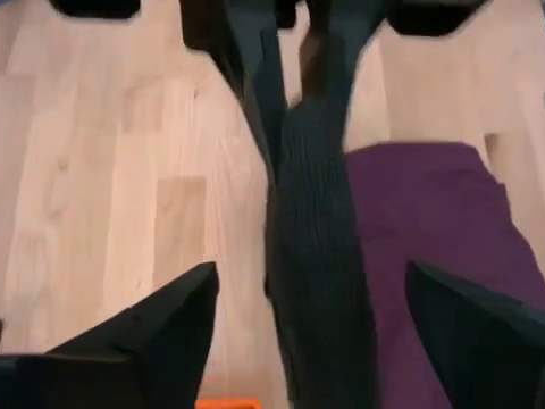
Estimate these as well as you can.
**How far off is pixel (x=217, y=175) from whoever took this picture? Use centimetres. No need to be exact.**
37 centimetres

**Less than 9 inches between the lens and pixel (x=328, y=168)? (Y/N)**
Y

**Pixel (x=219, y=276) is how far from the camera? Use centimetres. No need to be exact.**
34 centimetres

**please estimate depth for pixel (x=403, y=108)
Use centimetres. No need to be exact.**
38 centimetres

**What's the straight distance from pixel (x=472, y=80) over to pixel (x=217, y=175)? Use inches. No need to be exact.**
11 inches

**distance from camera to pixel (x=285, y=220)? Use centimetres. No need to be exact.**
11 centimetres

